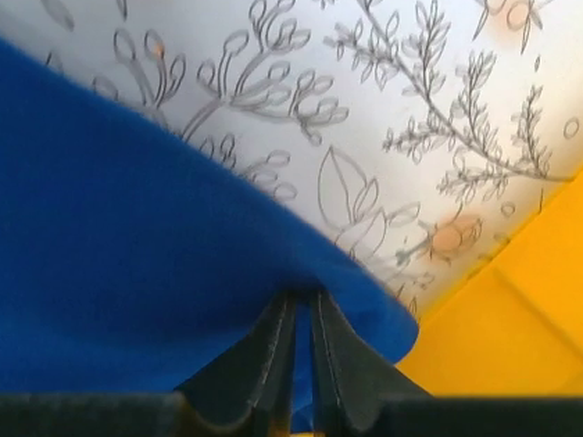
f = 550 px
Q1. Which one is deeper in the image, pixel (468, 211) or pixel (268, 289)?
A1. pixel (468, 211)

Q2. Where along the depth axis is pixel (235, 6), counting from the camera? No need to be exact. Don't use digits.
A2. ten centimetres

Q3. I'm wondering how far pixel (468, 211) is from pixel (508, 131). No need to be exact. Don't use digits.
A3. three centimetres

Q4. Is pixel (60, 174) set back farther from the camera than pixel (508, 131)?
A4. no

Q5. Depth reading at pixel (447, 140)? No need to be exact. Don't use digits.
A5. fourteen centimetres

